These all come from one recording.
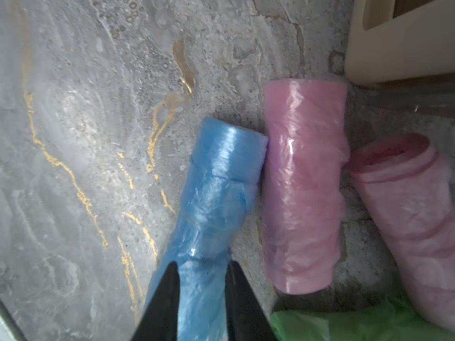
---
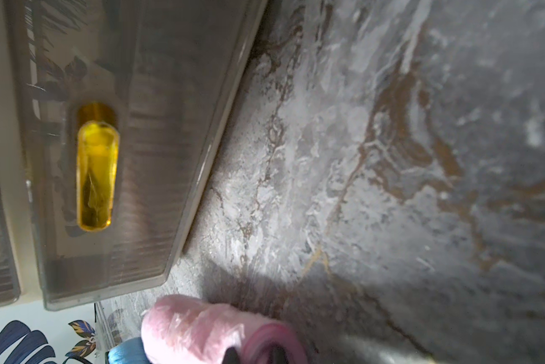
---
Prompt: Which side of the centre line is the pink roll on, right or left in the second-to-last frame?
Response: Right.

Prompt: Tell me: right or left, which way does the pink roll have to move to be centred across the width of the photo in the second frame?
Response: Right.

